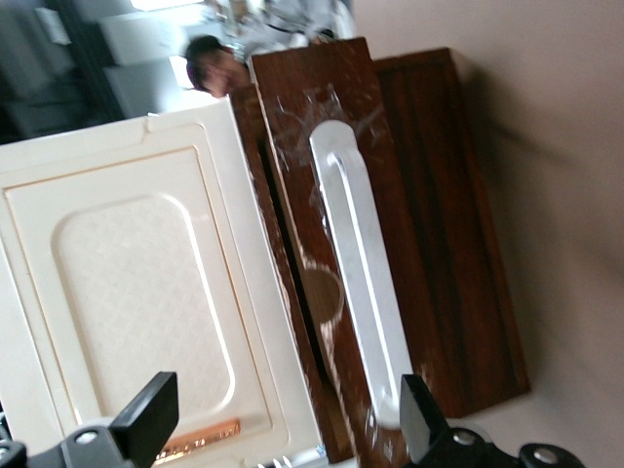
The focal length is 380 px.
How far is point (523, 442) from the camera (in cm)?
42.7
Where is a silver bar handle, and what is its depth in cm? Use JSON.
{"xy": [361, 272], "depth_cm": 23.3}
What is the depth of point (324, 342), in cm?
26.2
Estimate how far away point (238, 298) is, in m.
0.337
